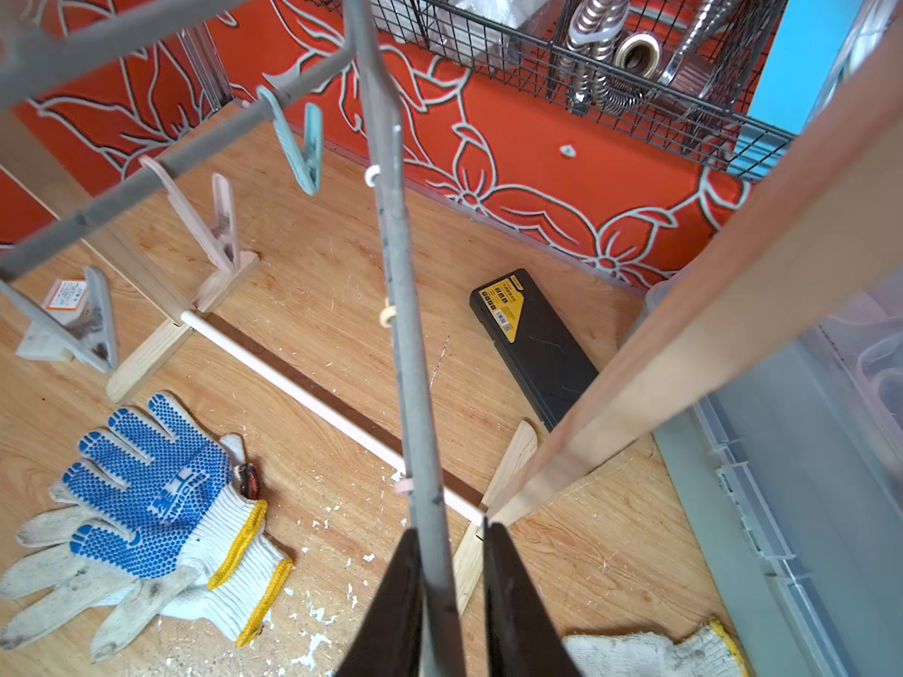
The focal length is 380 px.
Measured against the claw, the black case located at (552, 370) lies right.
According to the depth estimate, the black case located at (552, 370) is 46 cm from the camera.
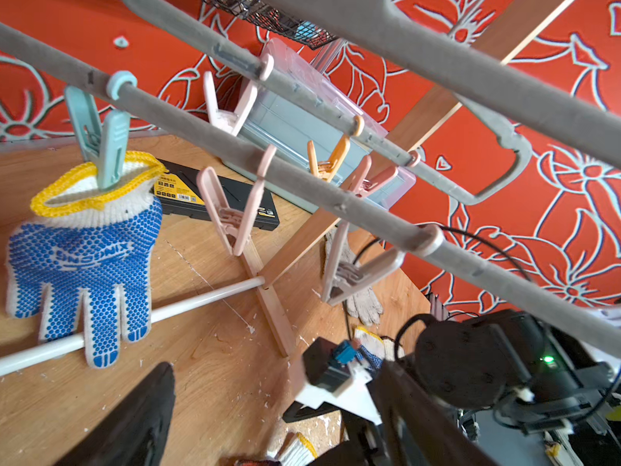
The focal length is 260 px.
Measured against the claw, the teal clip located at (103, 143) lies left.
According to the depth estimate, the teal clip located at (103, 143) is 14 cm from the camera.
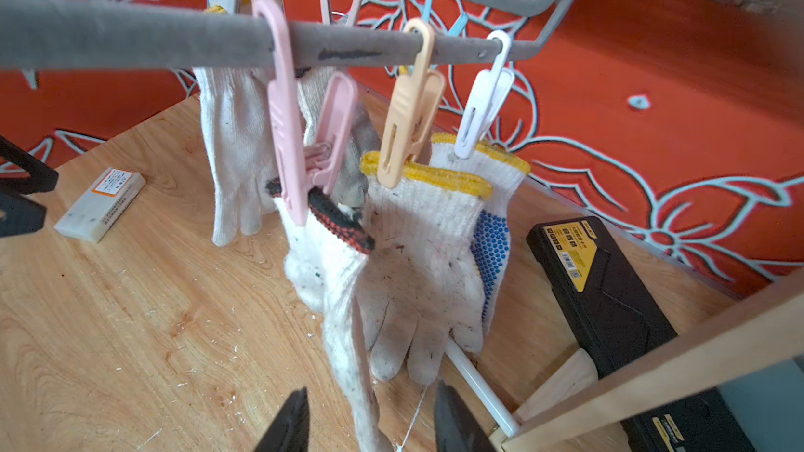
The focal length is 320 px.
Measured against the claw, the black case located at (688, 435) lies right.
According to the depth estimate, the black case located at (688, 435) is 27 cm from the camera.
